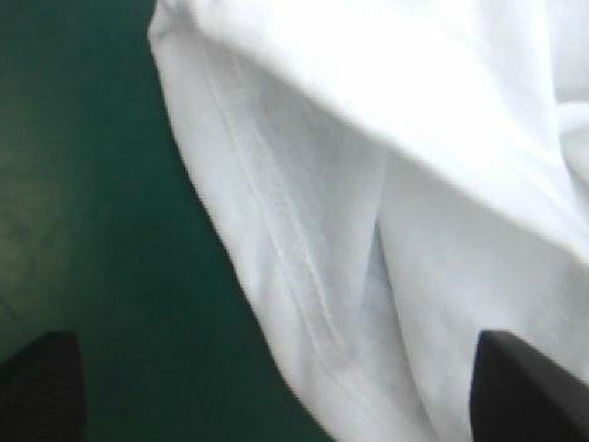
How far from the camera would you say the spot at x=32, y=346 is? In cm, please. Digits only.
10.7
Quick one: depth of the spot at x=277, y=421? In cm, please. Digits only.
15.9
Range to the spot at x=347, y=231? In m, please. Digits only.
0.145
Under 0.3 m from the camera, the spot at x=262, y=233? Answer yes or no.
Yes.
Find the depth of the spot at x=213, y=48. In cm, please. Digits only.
13.4
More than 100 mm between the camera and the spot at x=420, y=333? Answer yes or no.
Yes.
